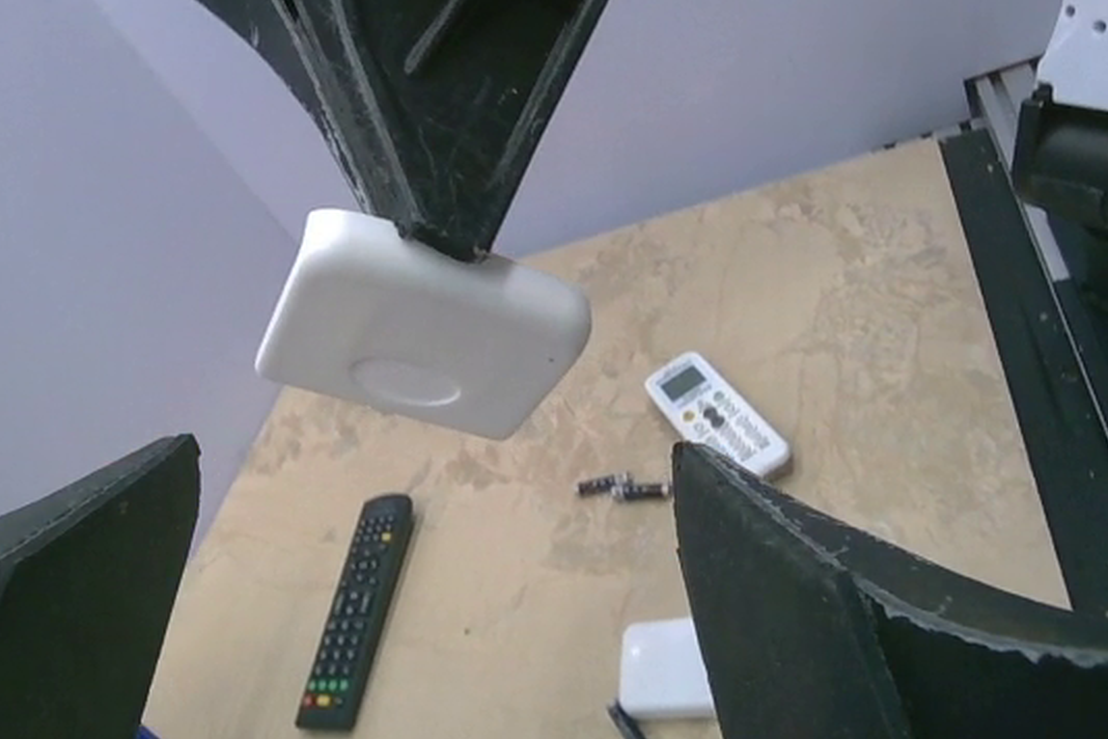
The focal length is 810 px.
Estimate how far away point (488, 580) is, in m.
0.58
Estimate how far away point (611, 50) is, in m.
0.74
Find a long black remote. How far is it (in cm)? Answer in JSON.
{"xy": [337, 681], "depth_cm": 56.3}
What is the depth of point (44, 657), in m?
0.09
